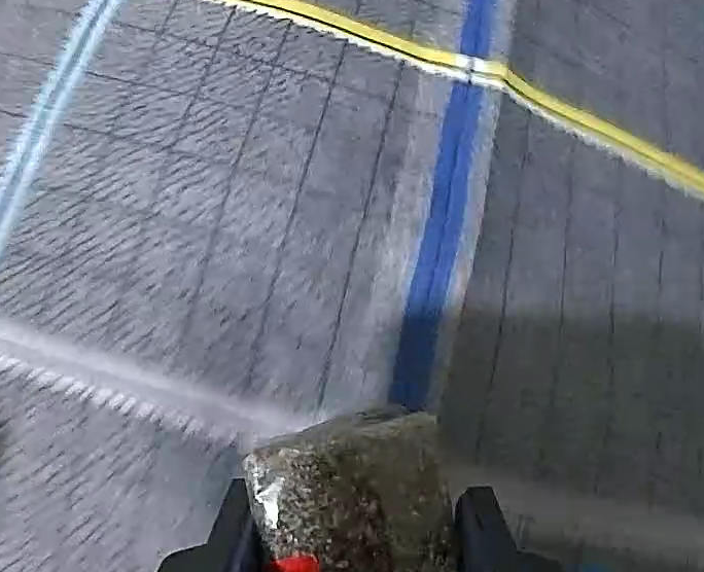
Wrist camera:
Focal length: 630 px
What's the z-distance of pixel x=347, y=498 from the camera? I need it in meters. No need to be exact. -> 0.10
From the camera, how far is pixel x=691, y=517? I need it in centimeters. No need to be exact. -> 15
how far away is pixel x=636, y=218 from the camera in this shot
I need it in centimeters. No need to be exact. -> 17
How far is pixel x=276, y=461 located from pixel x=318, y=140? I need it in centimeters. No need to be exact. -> 8
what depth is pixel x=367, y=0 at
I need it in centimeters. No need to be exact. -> 17
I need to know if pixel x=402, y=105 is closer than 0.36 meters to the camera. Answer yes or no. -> yes
